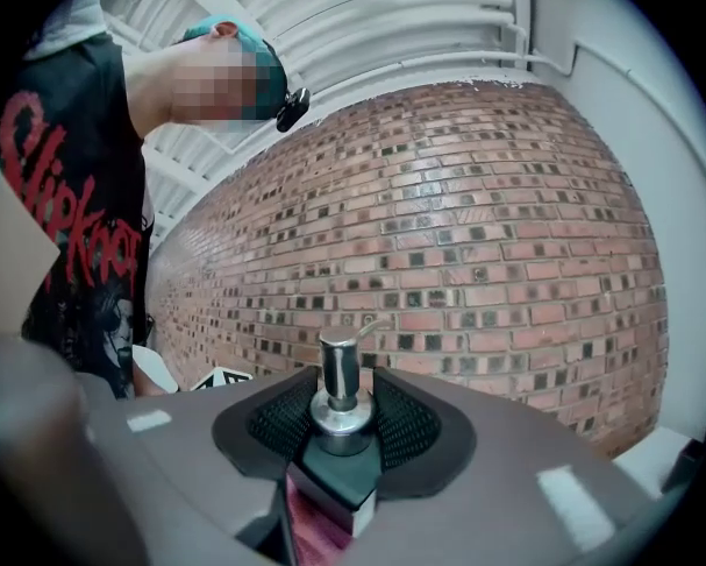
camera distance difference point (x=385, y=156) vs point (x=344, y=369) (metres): 0.56
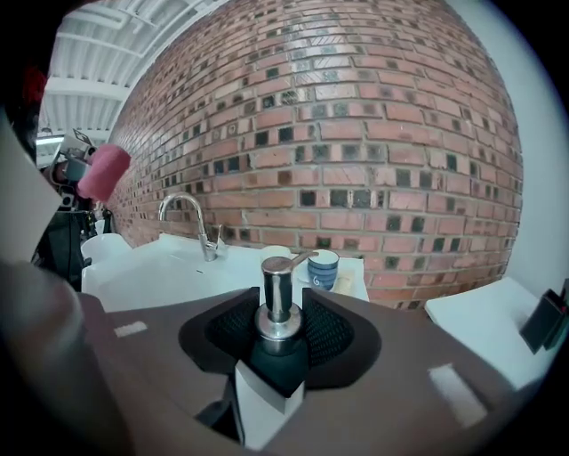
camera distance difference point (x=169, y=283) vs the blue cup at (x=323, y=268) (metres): 0.05
